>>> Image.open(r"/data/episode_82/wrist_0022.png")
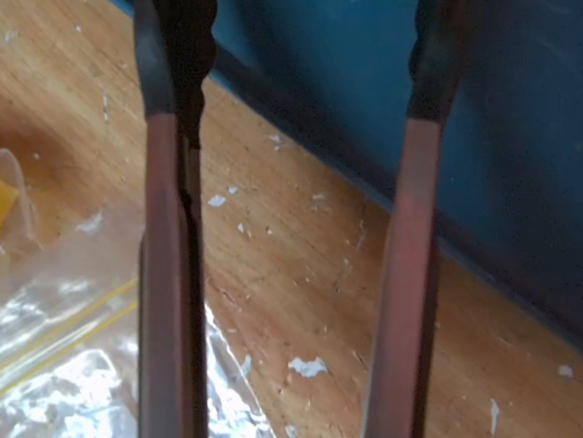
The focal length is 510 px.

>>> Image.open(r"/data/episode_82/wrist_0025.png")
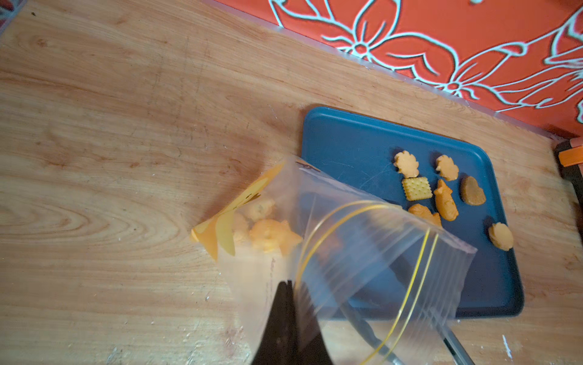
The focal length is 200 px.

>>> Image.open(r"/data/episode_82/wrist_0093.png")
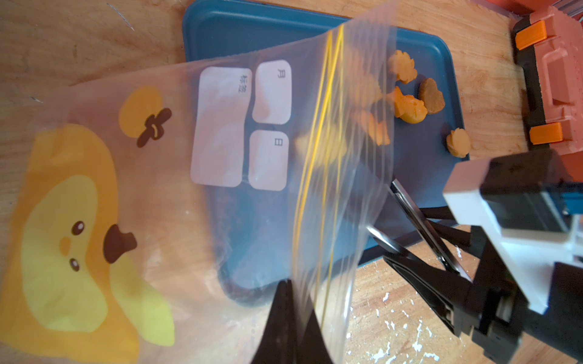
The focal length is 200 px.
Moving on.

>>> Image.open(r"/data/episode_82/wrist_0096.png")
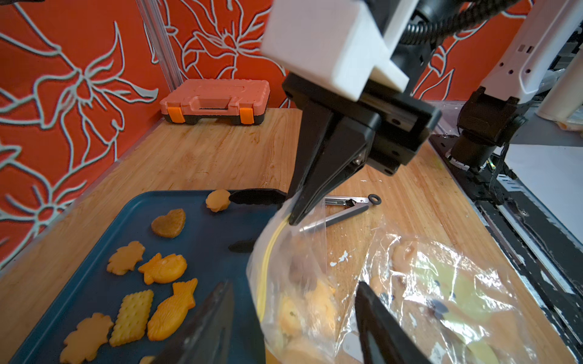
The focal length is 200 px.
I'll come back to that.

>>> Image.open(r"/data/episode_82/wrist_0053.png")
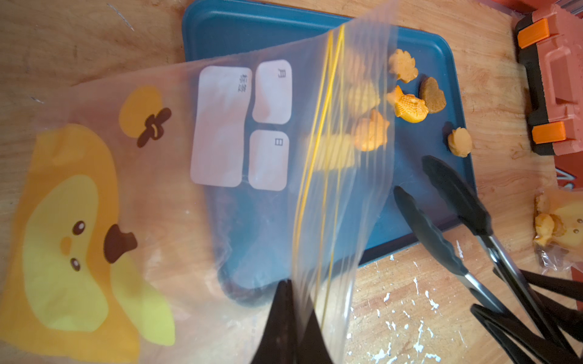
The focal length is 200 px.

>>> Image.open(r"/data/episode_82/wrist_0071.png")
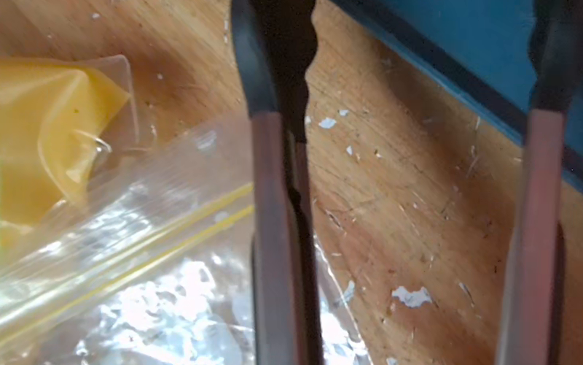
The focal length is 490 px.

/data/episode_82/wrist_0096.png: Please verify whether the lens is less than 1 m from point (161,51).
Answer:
Yes.
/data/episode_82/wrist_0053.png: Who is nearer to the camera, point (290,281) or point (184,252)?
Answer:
point (290,281)
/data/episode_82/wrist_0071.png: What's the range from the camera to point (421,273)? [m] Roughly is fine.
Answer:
0.14
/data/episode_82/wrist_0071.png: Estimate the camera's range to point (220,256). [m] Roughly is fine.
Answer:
0.16
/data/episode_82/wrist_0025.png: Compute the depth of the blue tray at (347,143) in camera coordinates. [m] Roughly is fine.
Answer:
0.32
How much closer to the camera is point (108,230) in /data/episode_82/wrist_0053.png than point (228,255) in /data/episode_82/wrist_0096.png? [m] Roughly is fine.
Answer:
0.14
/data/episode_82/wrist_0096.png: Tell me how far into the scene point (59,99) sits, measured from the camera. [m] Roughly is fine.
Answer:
0.37
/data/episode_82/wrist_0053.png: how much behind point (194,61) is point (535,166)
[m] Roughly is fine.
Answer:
0.24
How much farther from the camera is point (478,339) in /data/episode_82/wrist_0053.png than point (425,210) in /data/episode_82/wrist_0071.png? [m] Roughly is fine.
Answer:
0.16
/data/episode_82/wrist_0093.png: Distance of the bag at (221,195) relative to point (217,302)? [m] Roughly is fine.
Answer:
0.09
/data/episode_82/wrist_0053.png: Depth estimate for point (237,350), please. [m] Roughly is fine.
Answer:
0.18
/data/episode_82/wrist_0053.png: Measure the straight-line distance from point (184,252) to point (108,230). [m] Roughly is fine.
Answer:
0.06
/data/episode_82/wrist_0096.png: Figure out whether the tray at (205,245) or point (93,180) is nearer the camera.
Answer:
tray at (205,245)
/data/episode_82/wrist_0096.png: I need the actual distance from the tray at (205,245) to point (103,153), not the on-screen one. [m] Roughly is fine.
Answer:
0.36
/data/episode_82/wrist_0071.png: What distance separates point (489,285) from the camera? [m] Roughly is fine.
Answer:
0.14
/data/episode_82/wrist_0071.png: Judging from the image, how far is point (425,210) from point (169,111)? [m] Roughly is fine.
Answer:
0.09
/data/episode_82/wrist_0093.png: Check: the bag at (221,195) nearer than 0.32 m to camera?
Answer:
Yes.
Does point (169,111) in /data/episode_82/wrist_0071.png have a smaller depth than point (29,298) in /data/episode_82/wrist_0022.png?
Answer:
No.
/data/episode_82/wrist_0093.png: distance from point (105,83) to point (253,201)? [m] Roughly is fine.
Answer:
0.15
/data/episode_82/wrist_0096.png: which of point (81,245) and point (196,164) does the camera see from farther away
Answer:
point (196,164)
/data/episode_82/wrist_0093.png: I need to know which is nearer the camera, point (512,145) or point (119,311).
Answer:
point (119,311)
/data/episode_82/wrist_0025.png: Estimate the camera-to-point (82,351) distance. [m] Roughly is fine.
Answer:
0.18
